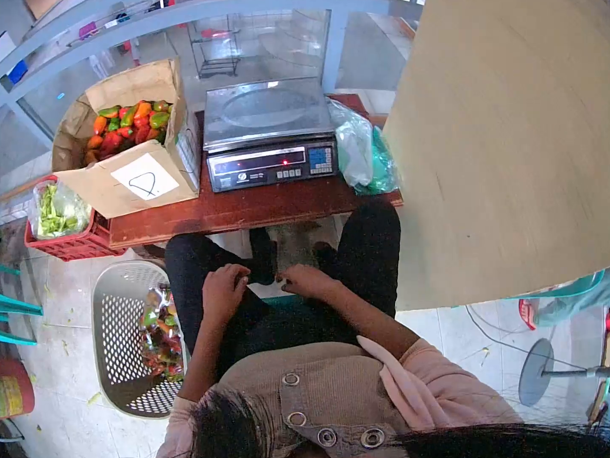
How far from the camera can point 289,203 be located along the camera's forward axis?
0.693 m

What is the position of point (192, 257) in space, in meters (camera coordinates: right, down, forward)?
(-0.277, 0.073, 0.600)

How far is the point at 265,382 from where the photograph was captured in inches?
10.56

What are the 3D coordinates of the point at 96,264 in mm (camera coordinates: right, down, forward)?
(-971, 175, 925)

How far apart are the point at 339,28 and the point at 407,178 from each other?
19.02 inches

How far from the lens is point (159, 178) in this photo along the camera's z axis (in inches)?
20.83

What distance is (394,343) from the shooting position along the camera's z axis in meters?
0.395

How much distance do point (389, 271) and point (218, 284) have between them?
0.376 m

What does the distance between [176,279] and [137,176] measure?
0.252 meters

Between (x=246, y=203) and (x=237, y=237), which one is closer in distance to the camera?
(x=246, y=203)

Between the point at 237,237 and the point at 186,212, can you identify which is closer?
the point at 186,212

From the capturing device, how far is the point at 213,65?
10.067ft

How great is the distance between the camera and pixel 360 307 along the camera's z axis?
0.455 m

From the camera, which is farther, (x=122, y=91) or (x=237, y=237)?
(x=237, y=237)

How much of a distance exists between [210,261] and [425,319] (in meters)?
0.957

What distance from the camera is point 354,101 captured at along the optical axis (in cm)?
82.2

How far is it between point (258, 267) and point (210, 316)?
1.654 feet

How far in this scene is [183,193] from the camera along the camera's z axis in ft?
2.038

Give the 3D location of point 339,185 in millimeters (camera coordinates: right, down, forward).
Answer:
(96, -118, 707)

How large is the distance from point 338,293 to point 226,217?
360 millimetres

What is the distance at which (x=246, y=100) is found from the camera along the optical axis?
2.150ft
